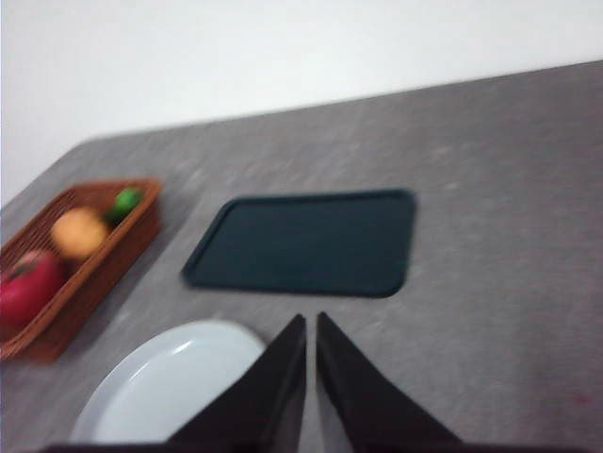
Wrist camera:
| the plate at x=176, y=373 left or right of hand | left |
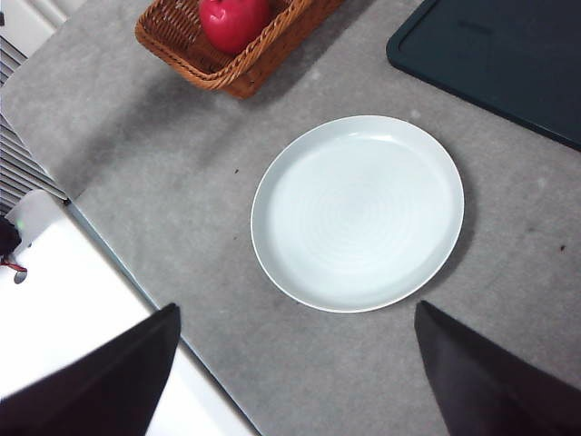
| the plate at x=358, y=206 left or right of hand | right |
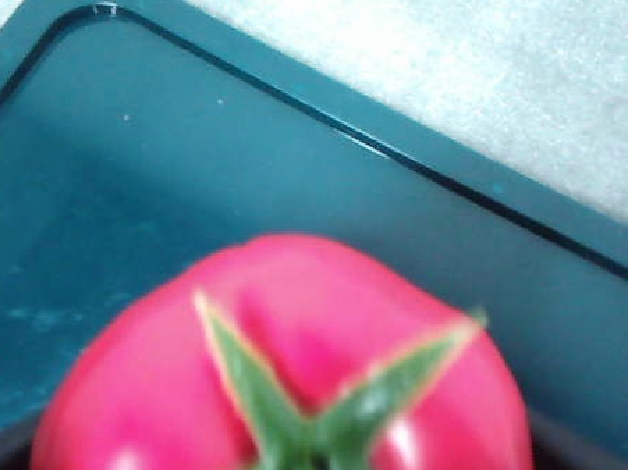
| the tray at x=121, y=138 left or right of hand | left |
